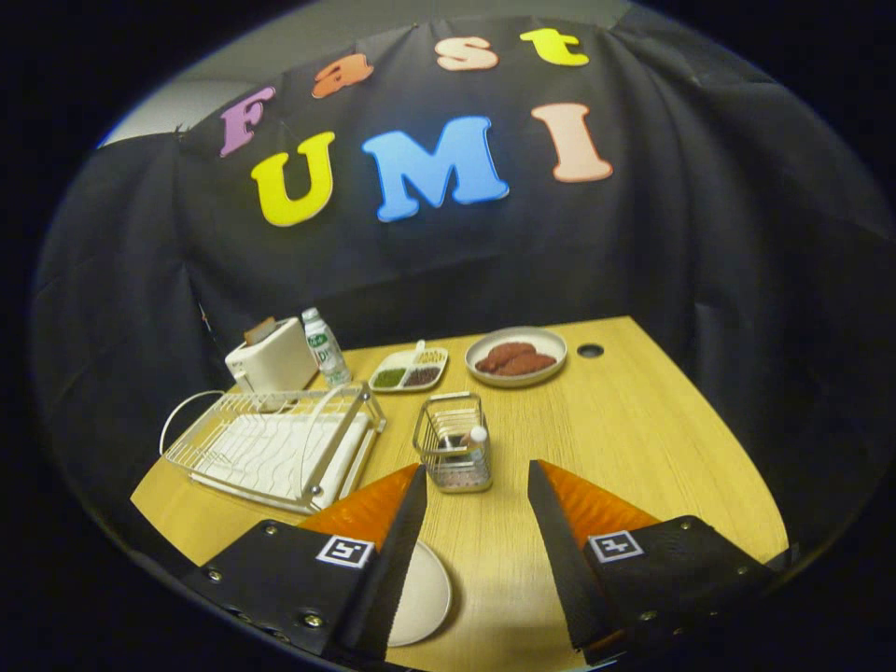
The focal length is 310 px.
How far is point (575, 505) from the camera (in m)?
0.097
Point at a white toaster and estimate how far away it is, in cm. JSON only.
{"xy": [273, 365], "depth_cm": 52.0}
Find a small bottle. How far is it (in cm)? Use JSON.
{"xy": [323, 343], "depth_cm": 56.1}
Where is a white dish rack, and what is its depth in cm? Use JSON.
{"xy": [277, 444], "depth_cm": 42.5}
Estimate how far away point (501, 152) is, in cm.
58.5
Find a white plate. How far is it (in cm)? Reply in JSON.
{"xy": [547, 342], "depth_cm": 62.2}
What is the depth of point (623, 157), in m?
0.549
